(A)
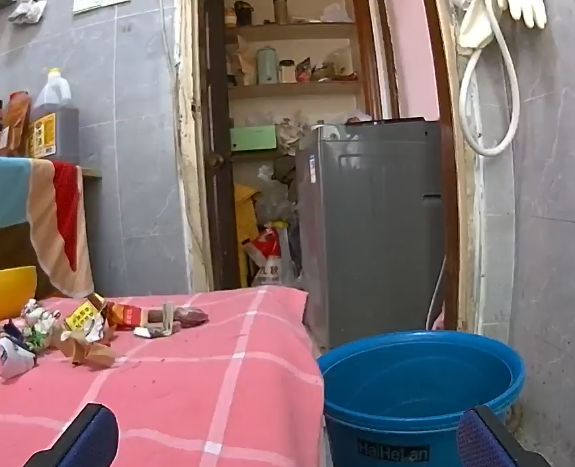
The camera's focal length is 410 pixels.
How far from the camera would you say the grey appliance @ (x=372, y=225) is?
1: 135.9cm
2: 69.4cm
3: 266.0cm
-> 1
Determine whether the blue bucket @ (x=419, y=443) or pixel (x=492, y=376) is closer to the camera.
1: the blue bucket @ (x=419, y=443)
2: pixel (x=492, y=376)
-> 1
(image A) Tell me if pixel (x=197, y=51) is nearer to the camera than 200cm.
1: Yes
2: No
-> 1
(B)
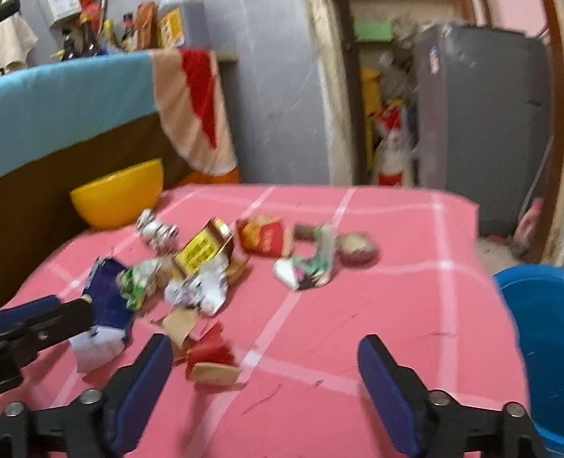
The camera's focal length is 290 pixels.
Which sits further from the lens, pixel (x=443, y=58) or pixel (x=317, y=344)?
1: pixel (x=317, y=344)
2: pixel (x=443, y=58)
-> 2
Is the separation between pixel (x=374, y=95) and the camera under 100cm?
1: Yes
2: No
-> 2
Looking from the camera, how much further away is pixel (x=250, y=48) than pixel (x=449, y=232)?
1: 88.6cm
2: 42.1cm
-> 2
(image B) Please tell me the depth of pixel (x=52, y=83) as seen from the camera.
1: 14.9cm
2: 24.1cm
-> 2
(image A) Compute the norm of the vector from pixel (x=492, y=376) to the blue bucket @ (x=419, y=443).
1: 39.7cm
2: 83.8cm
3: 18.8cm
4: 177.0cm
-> 3
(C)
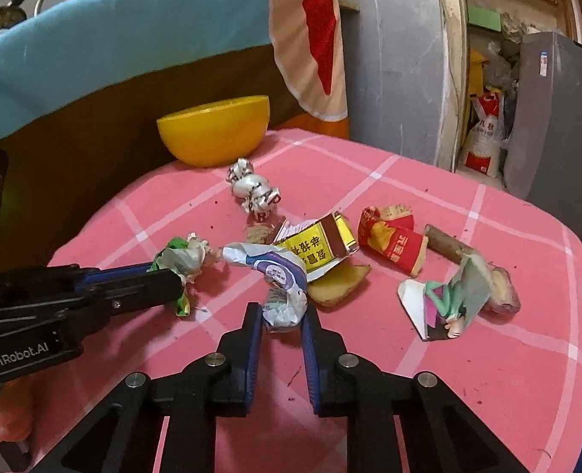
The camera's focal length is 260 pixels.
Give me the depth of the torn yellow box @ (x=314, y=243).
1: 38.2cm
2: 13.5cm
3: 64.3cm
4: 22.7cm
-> 2
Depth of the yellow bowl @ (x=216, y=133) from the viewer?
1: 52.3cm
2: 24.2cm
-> 2
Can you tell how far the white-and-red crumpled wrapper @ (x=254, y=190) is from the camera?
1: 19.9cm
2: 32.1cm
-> 1
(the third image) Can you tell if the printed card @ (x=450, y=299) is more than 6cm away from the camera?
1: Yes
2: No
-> 1
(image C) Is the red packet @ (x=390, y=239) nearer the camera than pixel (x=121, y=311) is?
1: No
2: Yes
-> 1
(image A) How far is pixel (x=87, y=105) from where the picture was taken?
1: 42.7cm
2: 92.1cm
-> 2
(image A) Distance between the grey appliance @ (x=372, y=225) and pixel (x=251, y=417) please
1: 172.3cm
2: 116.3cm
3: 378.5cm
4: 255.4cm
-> 2
